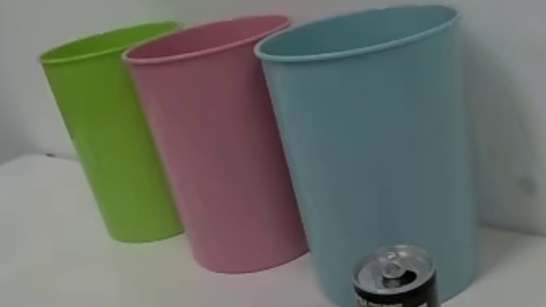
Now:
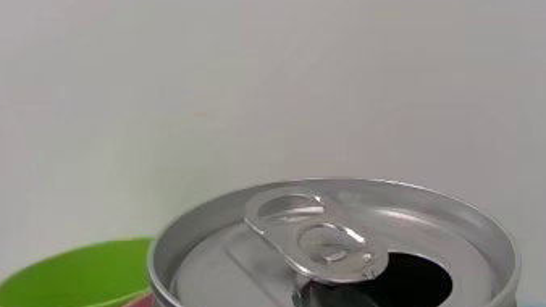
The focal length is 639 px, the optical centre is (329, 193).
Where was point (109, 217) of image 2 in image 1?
[112, 12]
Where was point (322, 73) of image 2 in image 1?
out of view
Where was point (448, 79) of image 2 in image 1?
out of view
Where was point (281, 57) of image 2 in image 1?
out of view
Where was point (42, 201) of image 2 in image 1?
[56, 12]
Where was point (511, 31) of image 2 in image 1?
out of view
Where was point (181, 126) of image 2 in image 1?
out of view
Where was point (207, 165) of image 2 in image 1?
out of view
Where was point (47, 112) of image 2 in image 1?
out of view
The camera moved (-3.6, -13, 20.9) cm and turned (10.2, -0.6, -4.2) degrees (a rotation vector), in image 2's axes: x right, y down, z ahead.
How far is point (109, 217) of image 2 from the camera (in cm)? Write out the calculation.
Same point in image 1: (112, 12)
Lens distortion: small
Corrected for the turn = (112, 12) rotated by (-10.2, 0.6, 4.2) degrees = (136, 116)
Parallax in y = 116 - 217 = -101 px
Pixels from centre = 116 - 193 = -77 px
Depth = (focal length * move down - pixels from centre * move ahead) / parallax = (639 * (-13) - (-77) * 20.9) / (-101) = (-8307 - (-1609.3)) / (-101) = -6697.7 / (-101) = 66.3 cm
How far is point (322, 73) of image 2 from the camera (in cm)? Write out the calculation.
Same point in image 1: out of view, so can't triangulate
Estimated depth ≈ 43.4 cm
